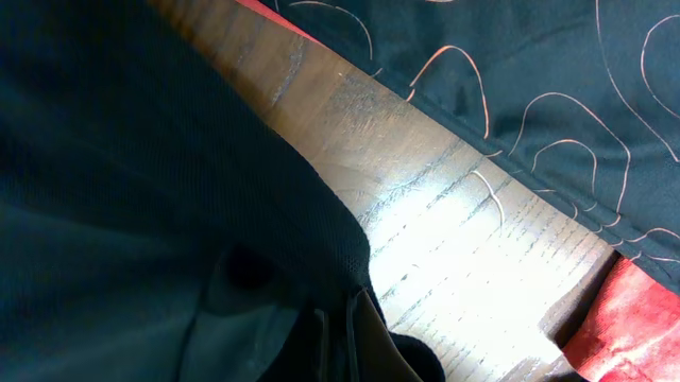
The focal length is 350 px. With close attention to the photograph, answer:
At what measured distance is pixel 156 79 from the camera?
11.8 centimetres

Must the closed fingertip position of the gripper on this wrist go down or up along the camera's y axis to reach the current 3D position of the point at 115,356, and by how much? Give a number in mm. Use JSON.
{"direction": "down", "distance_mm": 38}

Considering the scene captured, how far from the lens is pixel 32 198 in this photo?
0.125m

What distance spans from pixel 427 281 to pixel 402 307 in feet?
0.058

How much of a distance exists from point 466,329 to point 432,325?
19 mm

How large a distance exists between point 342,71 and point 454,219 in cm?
8.1

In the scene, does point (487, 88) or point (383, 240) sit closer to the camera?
point (487, 88)

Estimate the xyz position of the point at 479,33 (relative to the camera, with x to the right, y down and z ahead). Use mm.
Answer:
(53, -58, 127)

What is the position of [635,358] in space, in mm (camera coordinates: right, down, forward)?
(148, 83, 169)

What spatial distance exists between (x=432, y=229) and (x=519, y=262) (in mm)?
49

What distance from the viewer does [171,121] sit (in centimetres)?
12.3

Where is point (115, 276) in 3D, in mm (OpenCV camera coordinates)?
(-90, 35, 138)

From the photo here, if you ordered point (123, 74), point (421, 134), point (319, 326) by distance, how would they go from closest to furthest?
point (319, 326), point (123, 74), point (421, 134)

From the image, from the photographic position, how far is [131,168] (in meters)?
0.125

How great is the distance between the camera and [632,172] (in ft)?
0.479

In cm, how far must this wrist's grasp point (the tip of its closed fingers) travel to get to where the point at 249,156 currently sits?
6.6

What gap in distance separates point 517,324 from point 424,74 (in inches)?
5.42

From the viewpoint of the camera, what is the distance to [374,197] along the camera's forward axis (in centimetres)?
14.7

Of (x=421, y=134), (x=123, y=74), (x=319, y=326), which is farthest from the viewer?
(x=421, y=134)

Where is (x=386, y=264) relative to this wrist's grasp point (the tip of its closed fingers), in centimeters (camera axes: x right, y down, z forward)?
(2.3, -0.1, 6.2)

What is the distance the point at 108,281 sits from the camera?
0.139m

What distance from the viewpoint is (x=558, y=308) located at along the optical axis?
0.177m

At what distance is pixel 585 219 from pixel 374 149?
0.326 ft

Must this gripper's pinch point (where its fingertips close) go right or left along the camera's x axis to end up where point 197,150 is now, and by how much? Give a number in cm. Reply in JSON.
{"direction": "left", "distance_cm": 5.1}

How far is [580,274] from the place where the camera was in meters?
0.172
